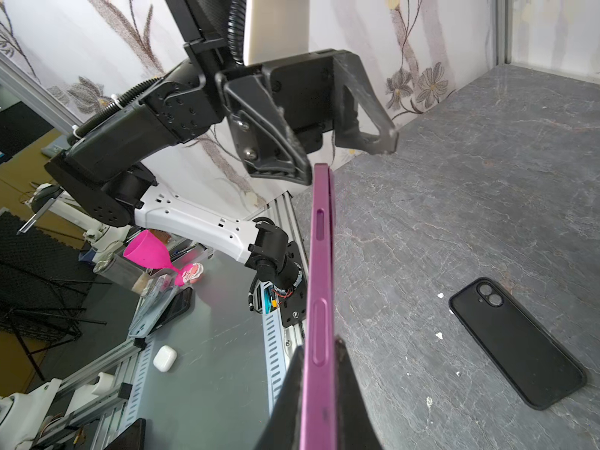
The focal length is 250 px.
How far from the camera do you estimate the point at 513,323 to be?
1.095ft

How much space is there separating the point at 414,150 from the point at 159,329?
823mm

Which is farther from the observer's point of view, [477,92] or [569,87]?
[477,92]

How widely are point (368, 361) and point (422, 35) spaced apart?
28.88 inches

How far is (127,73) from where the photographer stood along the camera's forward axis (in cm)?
56.9

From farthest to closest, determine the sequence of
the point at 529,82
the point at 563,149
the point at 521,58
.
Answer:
the point at 521,58 → the point at 529,82 → the point at 563,149

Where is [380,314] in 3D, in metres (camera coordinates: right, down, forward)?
(0.144, 0.146, 0.442)

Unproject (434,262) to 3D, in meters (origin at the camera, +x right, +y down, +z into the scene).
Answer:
(0.243, 0.062, 0.441)

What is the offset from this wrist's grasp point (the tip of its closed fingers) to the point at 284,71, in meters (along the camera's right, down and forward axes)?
(-0.017, -0.150, 0.084)

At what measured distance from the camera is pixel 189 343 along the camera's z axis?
2.121 ft

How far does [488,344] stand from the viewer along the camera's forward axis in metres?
0.34

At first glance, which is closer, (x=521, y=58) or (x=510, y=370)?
(x=510, y=370)

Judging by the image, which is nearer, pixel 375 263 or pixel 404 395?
pixel 404 395

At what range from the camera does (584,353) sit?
28.3 centimetres

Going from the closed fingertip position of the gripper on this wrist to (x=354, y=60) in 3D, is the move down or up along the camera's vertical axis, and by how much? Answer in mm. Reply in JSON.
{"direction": "up", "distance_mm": 162}

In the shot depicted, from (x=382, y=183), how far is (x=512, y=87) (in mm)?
390

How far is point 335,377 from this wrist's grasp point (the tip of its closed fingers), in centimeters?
2.9

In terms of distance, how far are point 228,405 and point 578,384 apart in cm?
52.0

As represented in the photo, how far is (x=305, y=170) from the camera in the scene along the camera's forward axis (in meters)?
0.15

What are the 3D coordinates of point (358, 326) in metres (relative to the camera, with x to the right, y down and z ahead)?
(0.106, 0.167, 0.450)

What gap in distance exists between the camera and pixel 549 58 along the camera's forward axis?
56.5 centimetres

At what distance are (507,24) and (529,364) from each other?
2.524 feet

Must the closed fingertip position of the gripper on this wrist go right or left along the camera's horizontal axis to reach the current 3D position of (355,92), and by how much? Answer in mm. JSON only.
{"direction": "right", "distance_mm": 34}

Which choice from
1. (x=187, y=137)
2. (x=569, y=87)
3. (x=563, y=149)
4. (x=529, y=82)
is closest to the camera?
(x=187, y=137)

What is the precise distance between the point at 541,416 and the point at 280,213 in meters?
0.64

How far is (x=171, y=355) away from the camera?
2.060 feet

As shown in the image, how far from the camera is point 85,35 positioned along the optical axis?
20.57 inches
